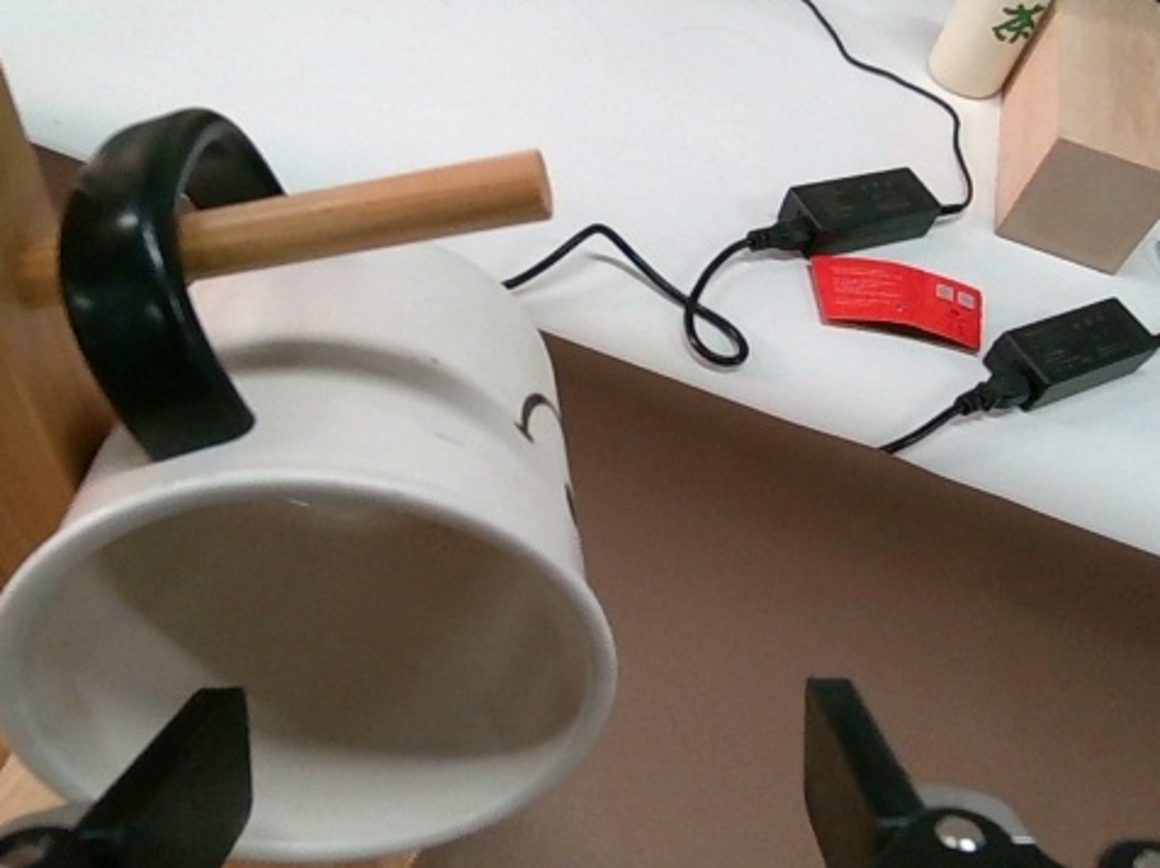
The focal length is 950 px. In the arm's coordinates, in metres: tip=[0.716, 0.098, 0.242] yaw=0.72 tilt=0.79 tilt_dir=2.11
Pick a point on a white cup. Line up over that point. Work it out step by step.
White cup: pixel (365, 562)
Where the gripper would land: (525, 723)
Gap right in the picture ≈ -0.034 m
Gap up in the picture ≈ 0.039 m
Picture right, in the arm's axes = (cos(yaw), sin(yaw)) = (cos(0.72), sin(0.72)) = (0.752, 0.659)
Picture up, in the arm's axes = (-sin(yaw), cos(yaw)) = (-0.659, 0.752)
Move = gap right × picture right + gap up × picture up = -0.034 × (0.752, 0.659) + 0.039 × (-0.659, 0.752) = (-0.051, 0.007) m
Goal = tip + move = (0.716, 0.098) + (-0.051, 0.007) = (0.665, 0.105) m
Distance to move = √((-0.051)² + 0.007²) = 0.051 m
Already lined up (within 0.02 m)? 0.051 ≥ 0.02, so no
